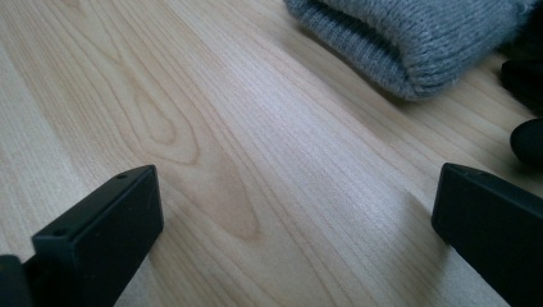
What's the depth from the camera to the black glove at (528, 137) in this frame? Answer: ~3.7 inches
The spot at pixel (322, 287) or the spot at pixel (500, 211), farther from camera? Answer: The spot at pixel (322, 287)
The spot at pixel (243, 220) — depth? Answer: ~3.8 inches
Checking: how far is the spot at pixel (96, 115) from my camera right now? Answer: ~4.5 inches
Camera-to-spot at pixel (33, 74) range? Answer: ~5.0 inches
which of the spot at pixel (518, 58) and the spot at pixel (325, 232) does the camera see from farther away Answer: The spot at pixel (518, 58)
